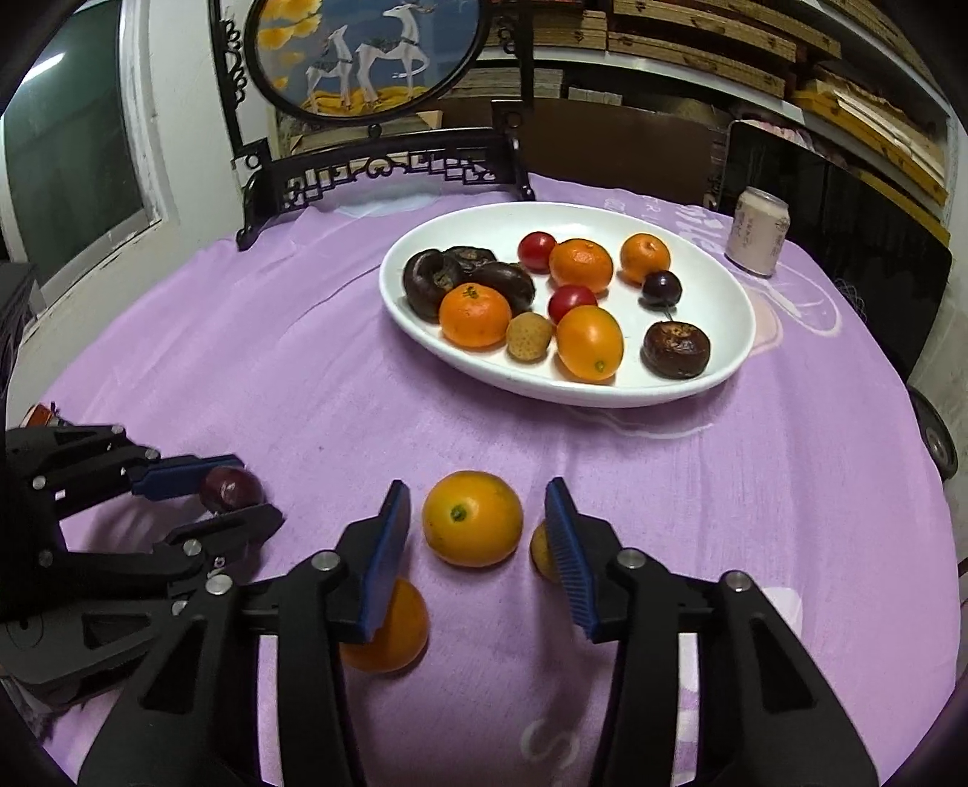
- Does the orange at (472, 512) surpass 8 cm in width?
- no
- Which is the far one, the white oval plate at (714, 301) or the orange at (472, 512)?
- the white oval plate
- what is distance between the white oval plate at (714, 301) and the orange at (472, 512)
- 23.3 cm
